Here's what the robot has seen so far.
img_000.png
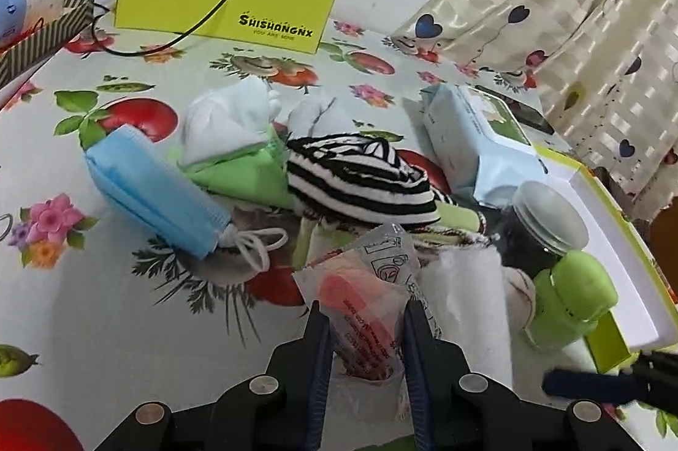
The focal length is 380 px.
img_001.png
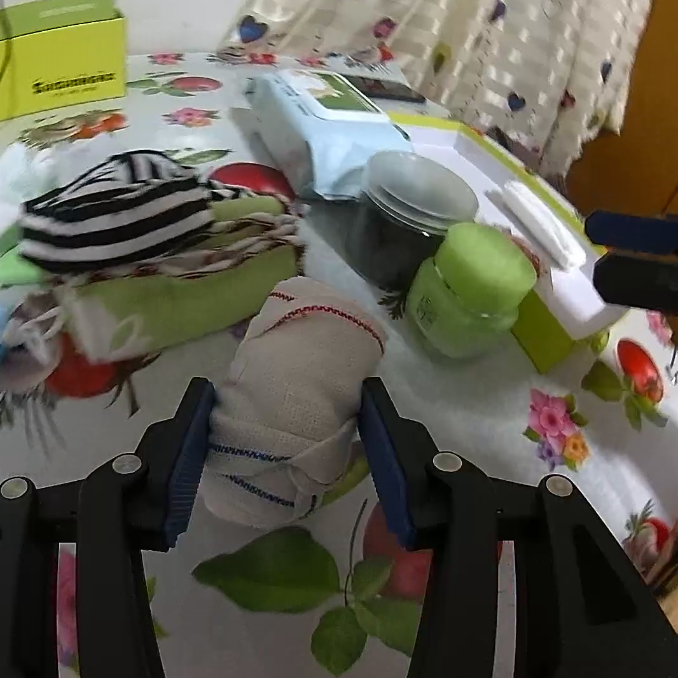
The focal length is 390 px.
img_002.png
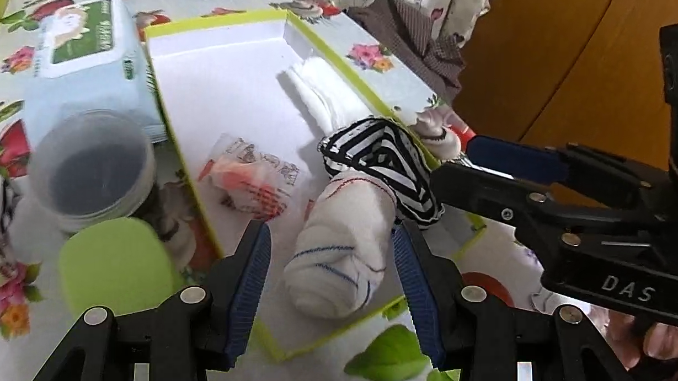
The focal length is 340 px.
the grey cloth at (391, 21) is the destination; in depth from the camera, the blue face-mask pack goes farther
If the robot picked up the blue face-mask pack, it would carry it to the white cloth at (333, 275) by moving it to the right in the frame.
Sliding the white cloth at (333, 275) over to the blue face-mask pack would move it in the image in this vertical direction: up.
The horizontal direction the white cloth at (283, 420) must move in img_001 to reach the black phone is right.
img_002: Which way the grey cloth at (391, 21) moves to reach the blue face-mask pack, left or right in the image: left.
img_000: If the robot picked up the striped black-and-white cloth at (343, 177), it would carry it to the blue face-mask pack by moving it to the left in the frame.
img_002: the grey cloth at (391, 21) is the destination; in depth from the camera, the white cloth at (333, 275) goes farther
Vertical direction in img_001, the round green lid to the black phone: up.
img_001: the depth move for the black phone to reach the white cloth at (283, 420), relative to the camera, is closer
